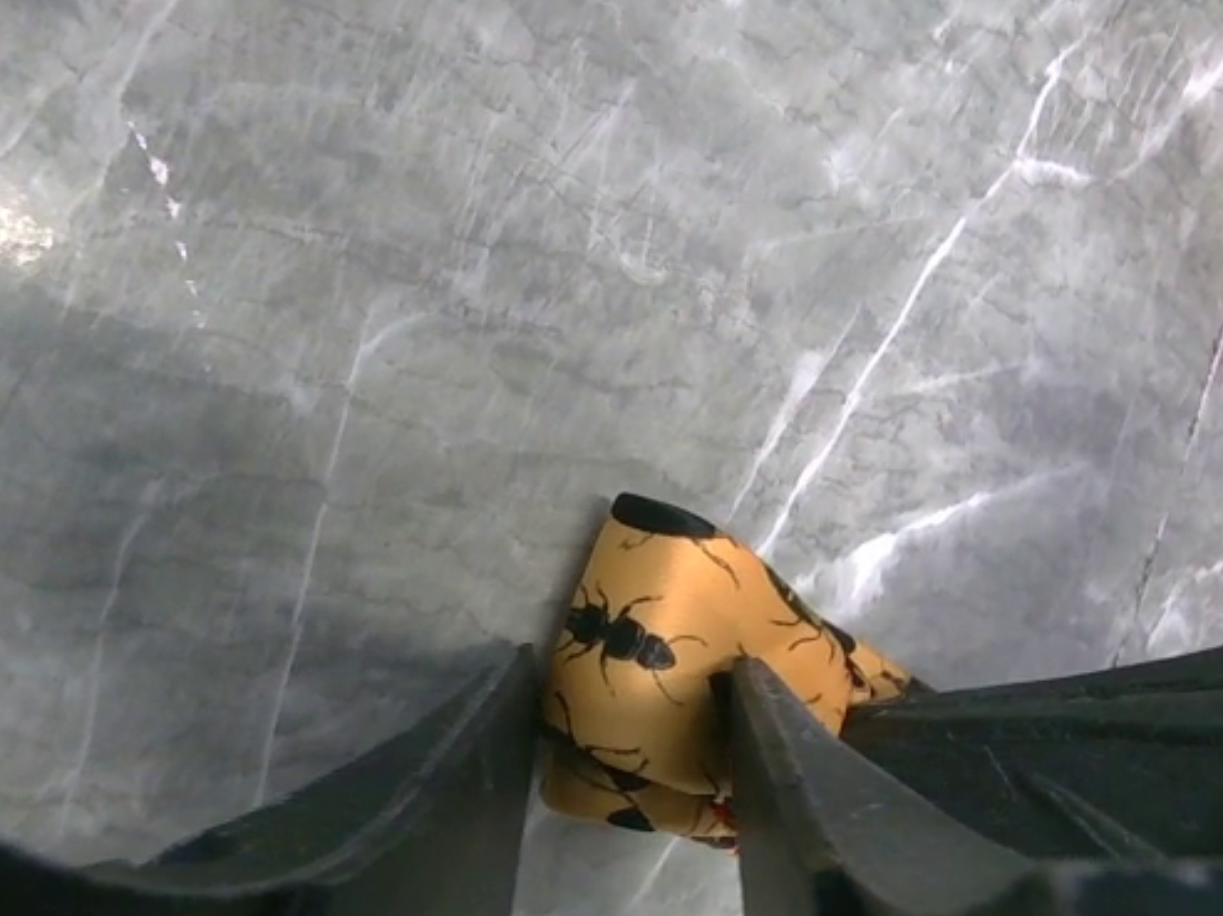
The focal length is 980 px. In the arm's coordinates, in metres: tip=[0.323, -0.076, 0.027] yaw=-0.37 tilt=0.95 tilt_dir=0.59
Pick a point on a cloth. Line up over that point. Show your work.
Cloth: pixel (675, 601)
Where the gripper would land: (630, 675)
Error right in the picture ≈ 0.002 m
Error up in the picture ≈ 0.012 m
Picture right, in the arm's axes = (cos(yaw), sin(yaw)) = (cos(-0.37), sin(-0.37)) = (0.932, -0.362)
Picture up, in the arm's axes = (-sin(yaw), cos(yaw)) = (0.362, 0.932)
Move = error right × picture right + error up × picture up = 0.002 × (0.932, -0.362) + 0.012 × (0.362, 0.932) = (0.006, 0.010) m
Target = tip + move = (0.323, -0.076) + (0.006, 0.010) = (0.329, -0.066) m
Length of the move = √(0.006² + 0.010²) = 0.012 m
Lined up already (within 0.02 m)? 0.012 < 0.02, so yes
